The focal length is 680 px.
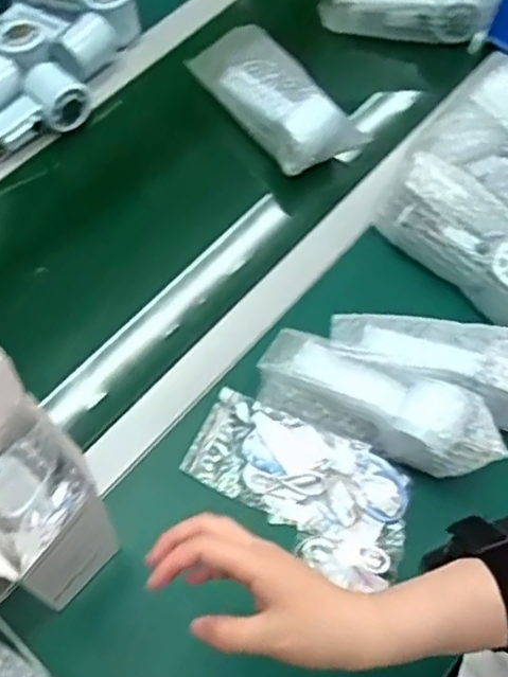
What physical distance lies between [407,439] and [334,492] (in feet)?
0.25

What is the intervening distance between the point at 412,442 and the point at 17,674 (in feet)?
1.15

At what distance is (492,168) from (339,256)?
165 millimetres

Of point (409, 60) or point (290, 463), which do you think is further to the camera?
point (409, 60)

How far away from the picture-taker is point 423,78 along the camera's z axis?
922mm

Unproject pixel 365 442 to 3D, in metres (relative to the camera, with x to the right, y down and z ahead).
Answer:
(0.097, 0.091, 0.600)

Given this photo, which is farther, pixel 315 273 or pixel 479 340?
pixel 315 273

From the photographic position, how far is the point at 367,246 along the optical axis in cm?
71.6

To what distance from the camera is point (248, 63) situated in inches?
30.73

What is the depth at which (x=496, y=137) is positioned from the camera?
2.285 feet

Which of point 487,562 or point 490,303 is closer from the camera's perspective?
point 487,562

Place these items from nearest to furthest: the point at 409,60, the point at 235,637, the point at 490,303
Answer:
the point at 235,637 → the point at 490,303 → the point at 409,60

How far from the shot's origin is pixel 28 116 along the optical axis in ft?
2.41

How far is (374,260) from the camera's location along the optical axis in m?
0.72

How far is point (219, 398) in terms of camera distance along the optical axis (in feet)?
2.06

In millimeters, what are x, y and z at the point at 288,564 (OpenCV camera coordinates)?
(20, 128, 384)

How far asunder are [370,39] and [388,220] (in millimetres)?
312

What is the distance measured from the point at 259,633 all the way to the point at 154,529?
9.06 inches

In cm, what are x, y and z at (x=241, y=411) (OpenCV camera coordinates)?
(-1.2, 6.7, 62.0)

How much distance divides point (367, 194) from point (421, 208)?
5.6 centimetres

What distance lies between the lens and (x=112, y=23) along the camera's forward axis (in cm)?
81.0

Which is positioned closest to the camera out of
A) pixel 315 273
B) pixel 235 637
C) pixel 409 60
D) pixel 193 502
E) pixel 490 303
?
pixel 235 637

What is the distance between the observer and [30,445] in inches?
16.02
